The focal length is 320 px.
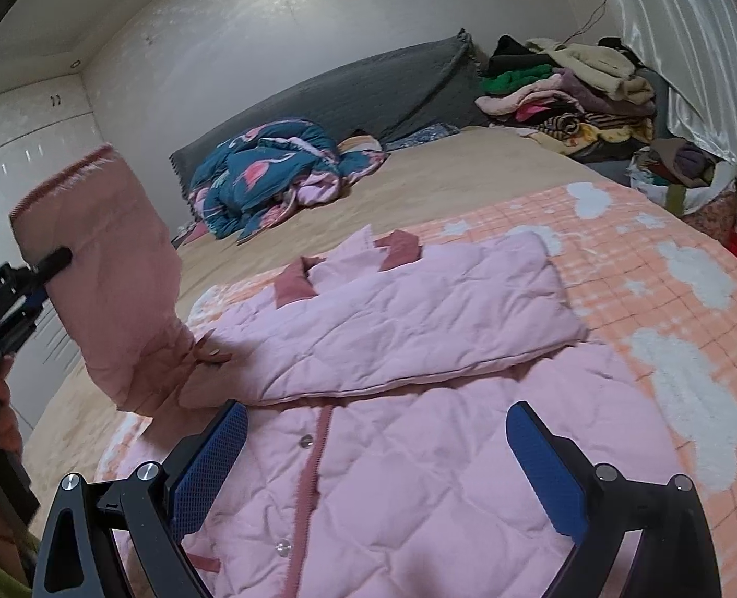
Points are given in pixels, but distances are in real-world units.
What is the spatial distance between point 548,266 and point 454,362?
15.4 centimetres

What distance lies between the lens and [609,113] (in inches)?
39.86

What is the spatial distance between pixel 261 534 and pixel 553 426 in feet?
0.752

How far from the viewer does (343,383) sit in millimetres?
277

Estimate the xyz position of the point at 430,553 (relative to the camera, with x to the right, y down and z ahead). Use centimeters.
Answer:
(3.6, 15.1, 14.4)

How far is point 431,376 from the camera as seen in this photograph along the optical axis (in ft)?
0.844

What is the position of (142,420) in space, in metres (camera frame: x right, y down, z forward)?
(-0.374, 0.192, 0.405)

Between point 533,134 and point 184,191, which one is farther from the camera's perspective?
point 184,191

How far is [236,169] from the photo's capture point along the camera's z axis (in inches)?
45.43

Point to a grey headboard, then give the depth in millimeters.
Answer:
(380,99), 1648 millimeters

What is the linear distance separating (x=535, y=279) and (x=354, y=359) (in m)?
0.191

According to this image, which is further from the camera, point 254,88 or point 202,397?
point 254,88

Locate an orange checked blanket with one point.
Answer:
(693, 307)

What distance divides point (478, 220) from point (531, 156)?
1.617 ft

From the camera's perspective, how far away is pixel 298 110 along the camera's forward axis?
5.666 ft

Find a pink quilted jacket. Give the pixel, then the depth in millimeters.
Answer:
(422, 495), 181 millimeters

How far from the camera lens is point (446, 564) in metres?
0.135

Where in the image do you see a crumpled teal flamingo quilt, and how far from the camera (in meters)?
(275, 177), 1.092 meters

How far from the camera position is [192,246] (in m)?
1.561

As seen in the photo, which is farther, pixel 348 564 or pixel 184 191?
pixel 184 191

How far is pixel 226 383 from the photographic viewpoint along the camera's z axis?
0.323 m
